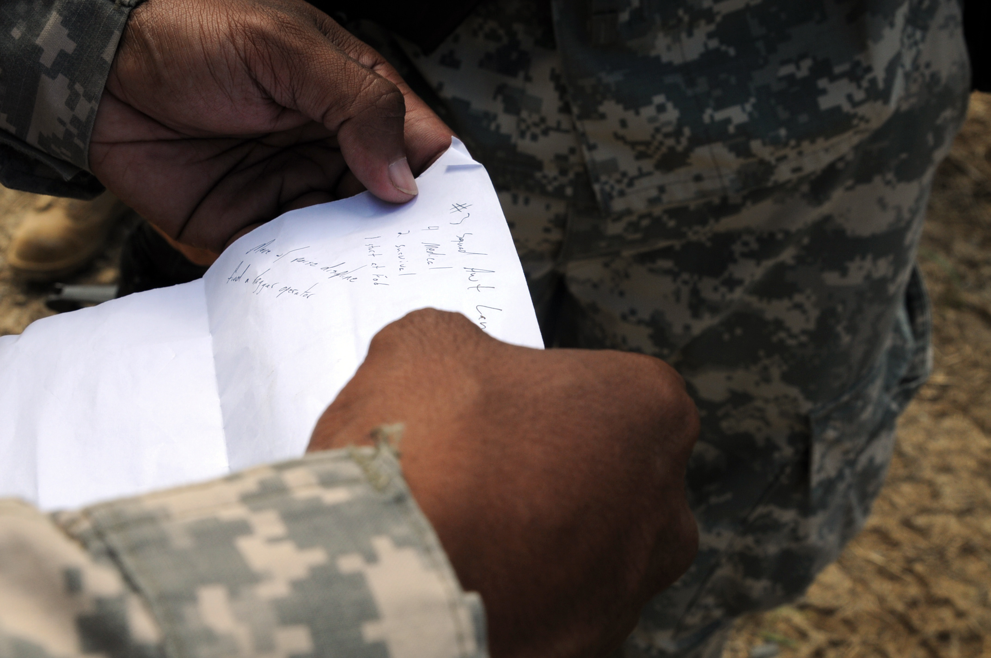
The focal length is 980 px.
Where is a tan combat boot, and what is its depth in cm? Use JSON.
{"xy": [62, 236], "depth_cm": 92.6}
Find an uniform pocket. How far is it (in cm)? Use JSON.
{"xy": [866, 423], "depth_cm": 65.3}
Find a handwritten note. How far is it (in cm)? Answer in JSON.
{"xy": [351, 295], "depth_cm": 43.9}
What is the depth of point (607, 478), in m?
0.35
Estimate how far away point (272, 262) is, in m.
0.46
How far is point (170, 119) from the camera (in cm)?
49.1
